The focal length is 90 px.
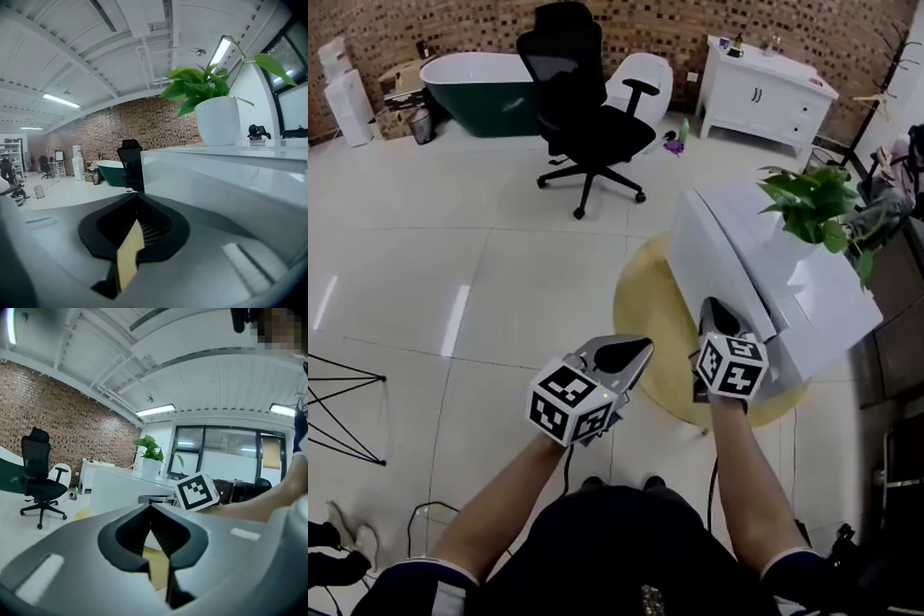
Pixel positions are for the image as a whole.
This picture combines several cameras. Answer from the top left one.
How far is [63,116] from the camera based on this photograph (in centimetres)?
278.9

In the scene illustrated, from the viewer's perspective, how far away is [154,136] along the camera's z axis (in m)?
2.53

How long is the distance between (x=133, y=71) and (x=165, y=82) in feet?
2.85

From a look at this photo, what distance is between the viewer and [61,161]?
9.176ft

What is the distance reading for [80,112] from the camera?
2688mm

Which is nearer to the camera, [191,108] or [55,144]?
[191,108]

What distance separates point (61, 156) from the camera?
9.214 ft

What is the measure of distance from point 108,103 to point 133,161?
236.4 centimetres

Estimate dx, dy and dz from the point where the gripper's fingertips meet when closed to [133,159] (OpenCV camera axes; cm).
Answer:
(-33.9, 5.6, 151.7)

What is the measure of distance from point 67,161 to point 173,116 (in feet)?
15.16

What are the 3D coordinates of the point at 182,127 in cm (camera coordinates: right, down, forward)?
(77.5, -72.2, 243.3)

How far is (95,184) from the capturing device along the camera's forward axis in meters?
2.25

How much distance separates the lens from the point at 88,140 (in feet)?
9.13

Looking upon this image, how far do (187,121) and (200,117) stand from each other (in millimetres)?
2518

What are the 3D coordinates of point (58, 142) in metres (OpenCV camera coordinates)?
(-4.626, -0.518, 3.001)

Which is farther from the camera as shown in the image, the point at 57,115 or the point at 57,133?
the point at 57,133

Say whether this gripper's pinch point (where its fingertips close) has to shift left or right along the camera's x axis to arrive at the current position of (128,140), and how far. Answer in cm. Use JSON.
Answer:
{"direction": "left", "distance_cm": 44.1}

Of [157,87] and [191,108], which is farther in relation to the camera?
[157,87]

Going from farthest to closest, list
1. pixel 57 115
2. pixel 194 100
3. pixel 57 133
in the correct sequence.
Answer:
1. pixel 57 133
2. pixel 57 115
3. pixel 194 100

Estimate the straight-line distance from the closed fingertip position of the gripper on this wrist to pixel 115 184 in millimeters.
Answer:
2397

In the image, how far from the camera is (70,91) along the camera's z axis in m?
1.64

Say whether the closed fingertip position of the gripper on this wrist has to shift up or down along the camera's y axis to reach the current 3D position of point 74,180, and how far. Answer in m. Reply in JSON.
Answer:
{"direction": "down", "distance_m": 0.972}

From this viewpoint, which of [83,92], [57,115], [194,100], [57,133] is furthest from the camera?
[57,133]

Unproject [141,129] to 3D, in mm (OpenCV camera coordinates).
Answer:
(-364, -705, 2551)

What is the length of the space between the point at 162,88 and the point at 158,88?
0.351 feet

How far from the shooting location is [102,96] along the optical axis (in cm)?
250.0

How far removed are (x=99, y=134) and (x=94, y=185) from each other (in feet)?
5.49
